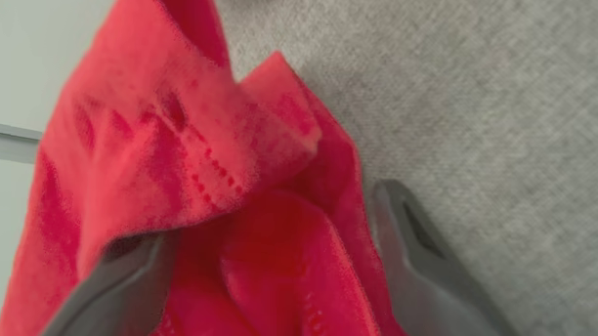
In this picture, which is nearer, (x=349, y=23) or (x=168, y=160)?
(x=168, y=160)

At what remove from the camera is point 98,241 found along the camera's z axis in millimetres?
86

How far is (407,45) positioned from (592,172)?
42 mm

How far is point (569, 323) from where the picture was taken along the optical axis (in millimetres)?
72

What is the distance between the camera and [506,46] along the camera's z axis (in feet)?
0.271

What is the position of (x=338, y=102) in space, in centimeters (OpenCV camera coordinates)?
(0.9, -1.5, 11.3)

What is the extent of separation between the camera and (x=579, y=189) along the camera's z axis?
2.83 inches

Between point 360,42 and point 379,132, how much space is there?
22 mm

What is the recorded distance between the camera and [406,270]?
0.274ft

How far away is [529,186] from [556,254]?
0.43 inches

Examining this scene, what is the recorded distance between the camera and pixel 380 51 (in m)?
0.104

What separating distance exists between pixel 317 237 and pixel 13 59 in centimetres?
62.4

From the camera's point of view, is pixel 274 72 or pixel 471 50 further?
pixel 274 72

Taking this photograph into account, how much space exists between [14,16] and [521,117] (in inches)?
24.31

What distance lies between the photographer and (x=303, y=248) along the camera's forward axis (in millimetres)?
100

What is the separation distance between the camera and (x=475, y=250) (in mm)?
83

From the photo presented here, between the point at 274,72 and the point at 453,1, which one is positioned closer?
the point at 453,1

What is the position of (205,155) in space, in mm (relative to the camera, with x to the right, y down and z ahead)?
(-16, -2, 83)

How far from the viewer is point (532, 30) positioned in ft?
0.260

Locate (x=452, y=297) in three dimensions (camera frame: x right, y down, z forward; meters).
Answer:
(0.024, 0.020, 0.077)
